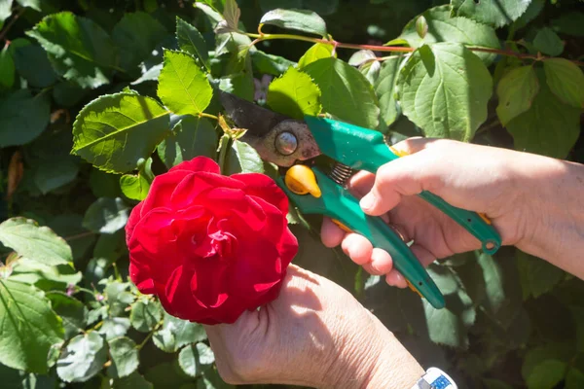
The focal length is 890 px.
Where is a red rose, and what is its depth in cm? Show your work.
Position in the image: (209, 242)
Opposite edges: (127, 244), (295, 238)
Size in the image = sqrt((295 - 127)^2 + (244 - 238)^2) = 168 px
Actual size ≈ 9.1 cm
Depth = focal length * actual size / size in the image = 890 * 9.1 / 168 = 48.2 cm
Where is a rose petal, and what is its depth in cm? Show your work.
Position in the image: (199, 165)
Opposite edges: (168, 170), (218, 165)
Size in the image = sqrt((218 - 168)^2 + (170 - 165)^2) = 50 px
Actual size ≈ 2.8 cm
Depth = focal length * actual size / size in the image = 890 * 2.8 / 50 = 49.8 cm
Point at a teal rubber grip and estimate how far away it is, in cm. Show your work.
Position in the image: (379, 155)
Opposite edges: (307, 116), (499, 242)
Size in the image = sqrt((499 - 307)^2 + (242 - 116)^2) = 230 px
Actual size ≈ 14.3 cm
Depth = focal length * actual size / size in the image = 890 * 14.3 / 230 = 55.3 cm
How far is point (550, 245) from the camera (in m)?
0.595
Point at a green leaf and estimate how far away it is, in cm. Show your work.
Position in the image: (445, 90)
Opposite edges: (423, 46), (469, 140)
Size in the image = sqrt((469 - 423)^2 + (140 - 46)^2) = 105 px
Actual size ≈ 6.8 cm
Depth = focal length * actual size / size in the image = 890 * 6.8 / 105 = 57.6 cm
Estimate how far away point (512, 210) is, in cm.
58.1
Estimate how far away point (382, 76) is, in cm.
60.1
